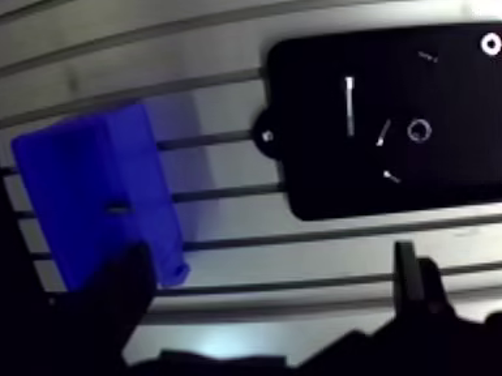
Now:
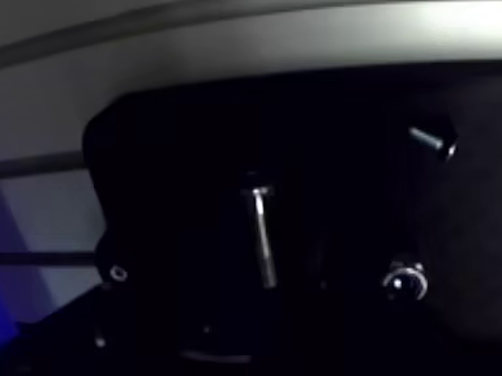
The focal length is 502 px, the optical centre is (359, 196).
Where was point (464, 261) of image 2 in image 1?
[447, 123]
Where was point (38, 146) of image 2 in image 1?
[227, 68]
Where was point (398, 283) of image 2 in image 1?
[416, 129]
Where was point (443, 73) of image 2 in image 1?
[430, 28]
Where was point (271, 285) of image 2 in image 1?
[351, 134]
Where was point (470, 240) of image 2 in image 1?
[449, 111]
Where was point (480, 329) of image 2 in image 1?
[460, 168]
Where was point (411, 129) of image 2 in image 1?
[418, 53]
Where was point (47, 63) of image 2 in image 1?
[241, 24]
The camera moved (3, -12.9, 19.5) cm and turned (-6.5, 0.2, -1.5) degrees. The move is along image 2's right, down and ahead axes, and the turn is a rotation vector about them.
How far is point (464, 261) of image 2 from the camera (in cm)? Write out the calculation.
Match in image 1: (447, 123)
Lens distortion: small
Corrected for the turn = (447, 123) rotated by (6.5, -0.2, 1.5) degrees = (450, 66)
Parallax in y = 66 - 261 = -195 px
Pixels from centre = 66 - 196 = -130 px
Depth = (focal length × move down - pixels from centre × move ahead) / parallax = (502 × (-12.9) - (-130) × 19.5) / (-195) = (-6475.8 - (-2535)) / (-195) = -3940.8 / (-195) = 20.2 cm
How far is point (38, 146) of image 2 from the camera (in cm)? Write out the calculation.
Match in image 1: (227, 68)
Lens distortion: too large to triangulate
Depth by eye ≈ 17.9 cm
